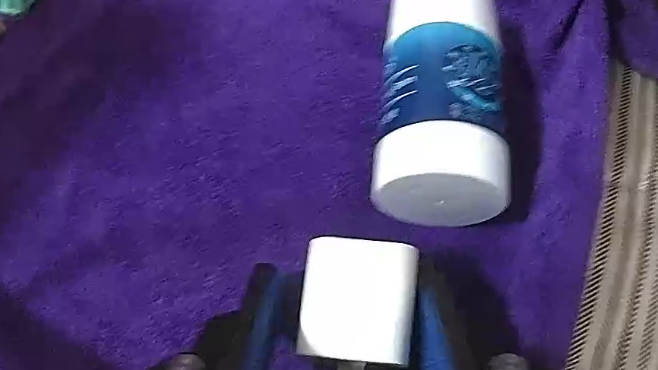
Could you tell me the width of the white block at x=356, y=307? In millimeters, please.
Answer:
That'd be about 25 mm.
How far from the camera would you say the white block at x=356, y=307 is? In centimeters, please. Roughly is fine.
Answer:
Its depth is about 10 cm.
